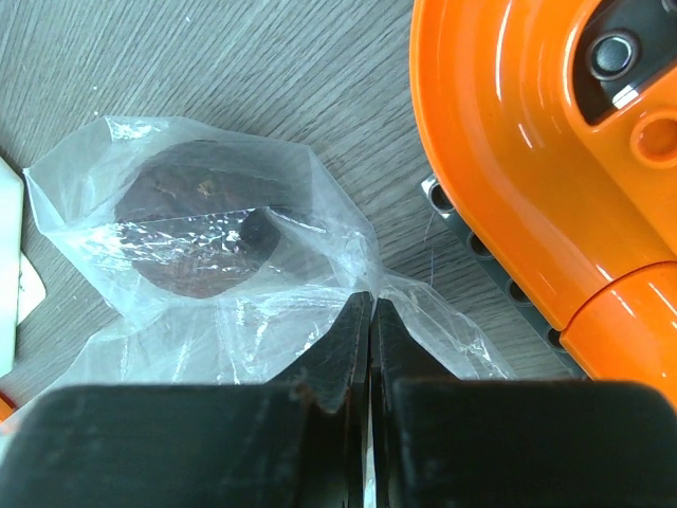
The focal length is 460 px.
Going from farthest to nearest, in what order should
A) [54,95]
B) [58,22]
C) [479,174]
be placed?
[54,95] → [58,22] → [479,174]

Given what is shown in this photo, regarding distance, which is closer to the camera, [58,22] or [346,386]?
[346,386]

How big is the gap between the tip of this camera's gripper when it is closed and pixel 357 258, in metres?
0.016

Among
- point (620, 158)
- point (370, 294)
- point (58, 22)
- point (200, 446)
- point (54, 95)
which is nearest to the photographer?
point (200, 446)

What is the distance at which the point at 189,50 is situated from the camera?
16.5cm

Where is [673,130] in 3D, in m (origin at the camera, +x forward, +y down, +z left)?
(0.069, -0.020, -0.054)

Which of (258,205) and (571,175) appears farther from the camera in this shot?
(258,205)

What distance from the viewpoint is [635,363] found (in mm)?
94

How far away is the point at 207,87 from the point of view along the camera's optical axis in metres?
0.168

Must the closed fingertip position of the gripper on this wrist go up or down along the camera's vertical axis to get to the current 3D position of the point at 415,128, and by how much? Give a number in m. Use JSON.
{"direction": "up", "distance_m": 0.053}

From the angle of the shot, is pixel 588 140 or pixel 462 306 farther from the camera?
pixel 462 306

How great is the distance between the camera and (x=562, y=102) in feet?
0.260

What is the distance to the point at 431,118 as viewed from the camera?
0.095m

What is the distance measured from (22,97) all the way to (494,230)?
25.0 centimetres

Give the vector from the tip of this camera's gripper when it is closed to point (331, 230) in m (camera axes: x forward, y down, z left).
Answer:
(0.006, -0.025, 0.012)

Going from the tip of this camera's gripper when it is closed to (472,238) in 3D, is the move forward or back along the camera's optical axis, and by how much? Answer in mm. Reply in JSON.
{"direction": "back", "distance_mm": 30}

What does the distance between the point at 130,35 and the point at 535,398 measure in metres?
0.196

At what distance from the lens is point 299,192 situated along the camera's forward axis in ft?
0.519

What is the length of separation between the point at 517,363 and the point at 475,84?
0.092m

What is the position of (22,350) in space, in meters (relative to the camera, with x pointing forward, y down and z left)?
(0.425, 0.085, 0.276)

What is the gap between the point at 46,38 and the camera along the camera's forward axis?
0.209 m

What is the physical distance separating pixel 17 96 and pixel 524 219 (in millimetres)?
259

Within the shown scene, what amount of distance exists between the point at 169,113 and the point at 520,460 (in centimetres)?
18.6

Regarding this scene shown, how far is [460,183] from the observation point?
98 mm

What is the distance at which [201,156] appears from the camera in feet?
0.556

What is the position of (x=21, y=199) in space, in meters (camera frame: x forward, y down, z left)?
(0.280, -0.031, 0.182)

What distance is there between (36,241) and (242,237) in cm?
21.3
